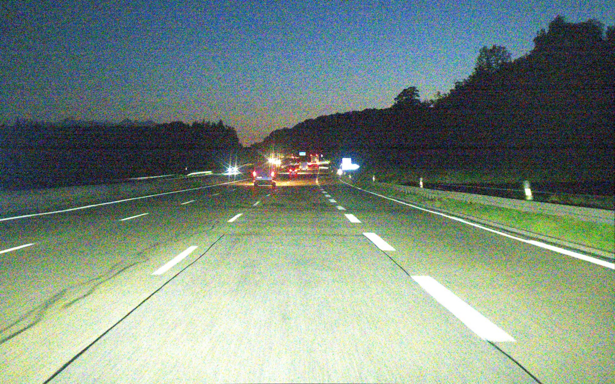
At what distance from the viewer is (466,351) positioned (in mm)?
9632

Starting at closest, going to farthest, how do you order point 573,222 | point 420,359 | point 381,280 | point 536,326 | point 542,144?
point 420,359 → point 536,326 → point 381,280 → point 573,222 → point 542,144

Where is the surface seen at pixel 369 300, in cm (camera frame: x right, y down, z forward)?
(79, 137, 1343)

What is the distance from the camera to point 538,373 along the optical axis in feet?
28.4

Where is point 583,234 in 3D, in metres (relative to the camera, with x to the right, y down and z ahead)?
(6.09, 1.00, 24.05)

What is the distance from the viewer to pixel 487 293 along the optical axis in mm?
14462

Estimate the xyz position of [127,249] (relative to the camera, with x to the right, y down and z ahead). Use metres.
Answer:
(-3.57, 1.23, 22.02)

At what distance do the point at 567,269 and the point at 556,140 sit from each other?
188ft

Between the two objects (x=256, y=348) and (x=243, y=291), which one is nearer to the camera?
(x=256, y=348)

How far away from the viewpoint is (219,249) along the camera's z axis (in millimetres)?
22222

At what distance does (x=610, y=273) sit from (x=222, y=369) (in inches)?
405

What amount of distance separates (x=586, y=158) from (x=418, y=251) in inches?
2062

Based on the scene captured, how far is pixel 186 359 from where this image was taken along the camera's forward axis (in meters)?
9.13

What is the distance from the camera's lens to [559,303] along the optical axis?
13.5 m

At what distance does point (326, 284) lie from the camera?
50.3ft

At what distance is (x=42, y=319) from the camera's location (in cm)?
1166

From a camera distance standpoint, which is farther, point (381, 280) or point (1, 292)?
point (381, 280)

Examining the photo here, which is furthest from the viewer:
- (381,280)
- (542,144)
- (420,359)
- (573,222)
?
(542,144)

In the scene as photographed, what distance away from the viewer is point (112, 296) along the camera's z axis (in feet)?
45.0

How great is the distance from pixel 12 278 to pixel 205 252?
18.8 feet

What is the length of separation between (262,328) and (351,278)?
18.0ft

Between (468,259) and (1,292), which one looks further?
(468,259)

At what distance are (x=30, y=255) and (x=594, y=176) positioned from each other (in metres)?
56.5
